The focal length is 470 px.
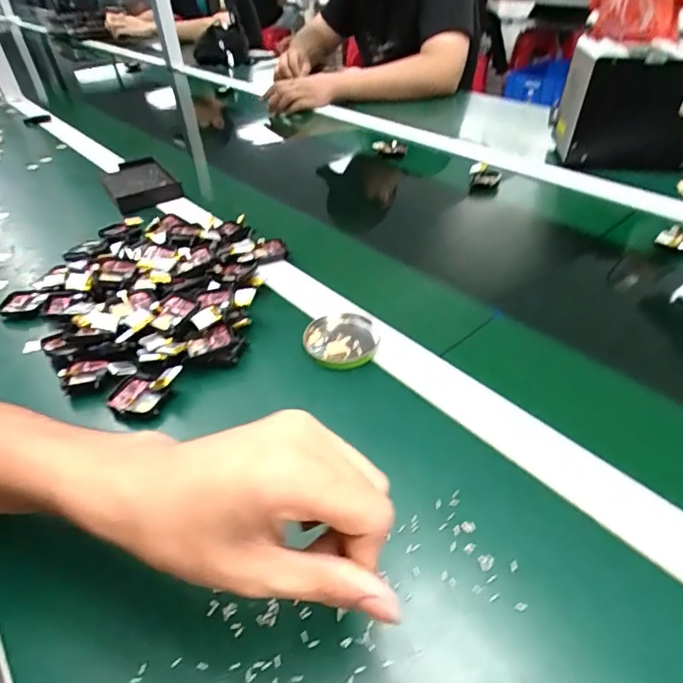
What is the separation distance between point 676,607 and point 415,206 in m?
1.494

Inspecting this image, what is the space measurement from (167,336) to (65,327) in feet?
0.366

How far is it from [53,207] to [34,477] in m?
0.826

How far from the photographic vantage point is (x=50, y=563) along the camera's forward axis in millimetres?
303

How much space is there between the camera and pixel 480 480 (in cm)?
31.3

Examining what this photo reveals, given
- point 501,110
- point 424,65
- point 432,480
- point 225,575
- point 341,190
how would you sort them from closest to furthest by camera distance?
point 225,575 → point 432,480 → point 424,65 → point 501,110 → point 341,190

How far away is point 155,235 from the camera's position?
1.704 ft

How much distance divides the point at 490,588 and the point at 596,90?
0.658m

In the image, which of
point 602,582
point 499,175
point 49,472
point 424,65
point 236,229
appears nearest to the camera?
point 49,472

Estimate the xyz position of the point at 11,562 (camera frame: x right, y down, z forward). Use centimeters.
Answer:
(-20.9, 14.0, 29.8)

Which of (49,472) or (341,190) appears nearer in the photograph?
(49,472)

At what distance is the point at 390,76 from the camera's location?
940 millimetres

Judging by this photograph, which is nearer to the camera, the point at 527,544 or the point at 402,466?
the point at 527,544

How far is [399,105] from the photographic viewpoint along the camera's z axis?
3.387 feet

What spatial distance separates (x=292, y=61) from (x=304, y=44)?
47mm

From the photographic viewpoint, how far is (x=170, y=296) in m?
0.427

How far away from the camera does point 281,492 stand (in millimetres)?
168

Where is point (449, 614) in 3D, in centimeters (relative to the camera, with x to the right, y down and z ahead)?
(5.8, 14.7, 25.4)

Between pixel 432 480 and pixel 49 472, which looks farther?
pixel 432 480

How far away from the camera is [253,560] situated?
17.9cm

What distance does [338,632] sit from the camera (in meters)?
0.249

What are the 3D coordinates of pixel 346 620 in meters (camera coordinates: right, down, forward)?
(0.003, 0.150, 0.253)

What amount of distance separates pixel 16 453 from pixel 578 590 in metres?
0.300
